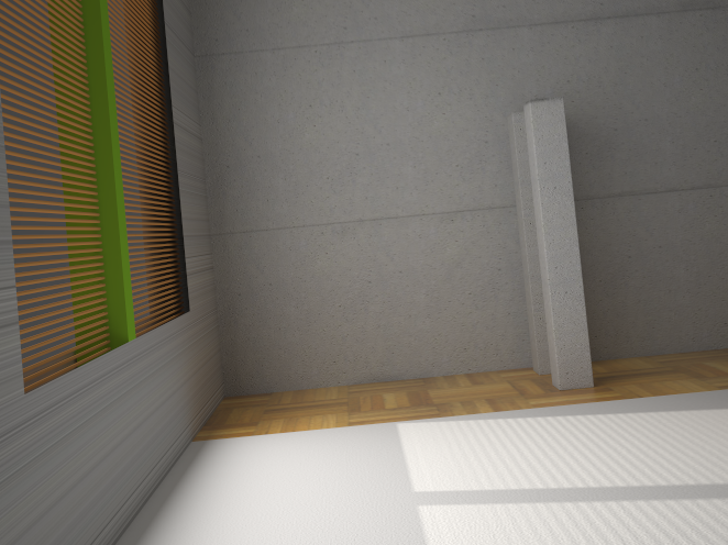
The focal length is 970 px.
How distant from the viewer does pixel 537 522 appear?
10.9 feet

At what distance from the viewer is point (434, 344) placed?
661 cm

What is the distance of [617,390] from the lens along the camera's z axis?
18.1ft

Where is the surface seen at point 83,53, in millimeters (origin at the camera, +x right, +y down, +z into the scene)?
(-1138, -886, 3864)

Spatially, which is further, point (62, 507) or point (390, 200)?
point (390, 200)

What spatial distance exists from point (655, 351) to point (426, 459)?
9.41 ft

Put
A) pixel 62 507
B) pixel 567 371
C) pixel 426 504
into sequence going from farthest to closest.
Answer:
pixel 567 371, pixel 426 504, pixel 62 507

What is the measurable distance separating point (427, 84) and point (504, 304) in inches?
62.3

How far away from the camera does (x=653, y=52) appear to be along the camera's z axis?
6549 mm

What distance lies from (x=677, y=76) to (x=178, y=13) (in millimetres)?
3367

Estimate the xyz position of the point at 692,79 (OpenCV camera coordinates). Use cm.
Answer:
(224, -131, 656)

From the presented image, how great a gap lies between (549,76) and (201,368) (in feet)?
9.91

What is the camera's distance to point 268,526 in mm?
3572

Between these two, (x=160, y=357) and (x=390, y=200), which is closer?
(x=160, y=357)

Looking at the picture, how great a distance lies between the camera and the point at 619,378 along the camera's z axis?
5.89 m

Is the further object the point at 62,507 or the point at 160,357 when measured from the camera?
the point at 160,357

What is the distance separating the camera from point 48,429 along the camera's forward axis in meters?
2.88

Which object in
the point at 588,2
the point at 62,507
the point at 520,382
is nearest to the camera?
the point at 62,507

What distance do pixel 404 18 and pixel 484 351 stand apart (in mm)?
2323

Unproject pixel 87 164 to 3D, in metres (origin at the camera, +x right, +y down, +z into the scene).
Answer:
(-1.09, -0.43, 3.81)

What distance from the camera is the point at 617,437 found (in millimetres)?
4410

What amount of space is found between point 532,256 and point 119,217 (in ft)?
10.1

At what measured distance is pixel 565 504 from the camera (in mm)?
3497
